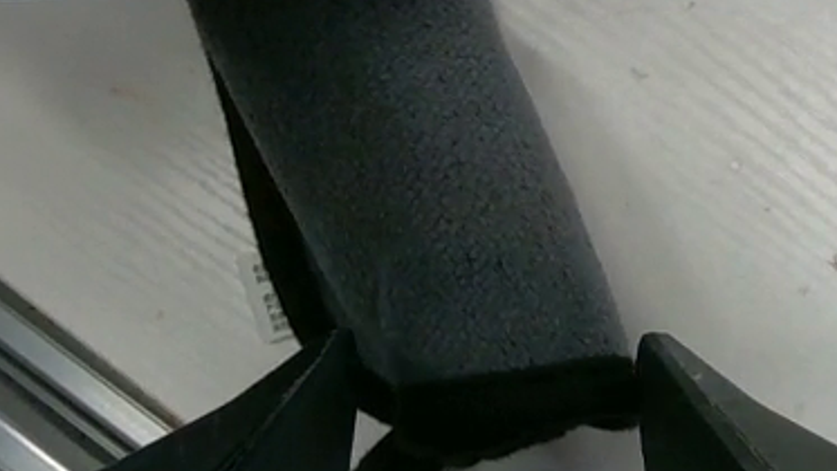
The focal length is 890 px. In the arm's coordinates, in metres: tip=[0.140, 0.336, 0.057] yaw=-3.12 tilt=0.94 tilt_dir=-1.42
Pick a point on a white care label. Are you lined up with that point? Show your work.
White care label: pixel (272, 324)
Where the gripper would land, going straight down: (494, 355)
Offset right in the image ≈ -0.060 m
Offset up in the image ≈ 0.003 m
Image right, in the arm's axes = (cos(yaw), sin(yaw)) = (cos(-3.12), sin(-3.12)) = (-1.000, -0.022)
Image up, in the arm's axes = (-sin(yaw), cos(yaw)) = (0.022, -1.000)
Move = offset right * image right + offset up * image up = -0.060 * (-1.000, -0.022) + 0.003 * (0.022, -1.000) = (0.060, -0.002) m
New position = tip + move = (0.140, 0.336) + (0.060, -0.002) = (0.200, 0.334) m
Distance to move = sqrt(0.060^2 + (-0.002)^2) = 0.060 m
Lined up (within 0.02 m)? 0.060 >= 0.02, so no
